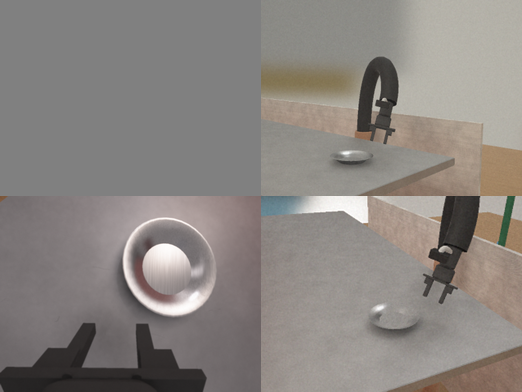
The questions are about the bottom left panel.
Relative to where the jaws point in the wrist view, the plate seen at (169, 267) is 0.045m up.
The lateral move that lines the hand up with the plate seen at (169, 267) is 0.075m right.
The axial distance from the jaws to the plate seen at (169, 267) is 0.093m.
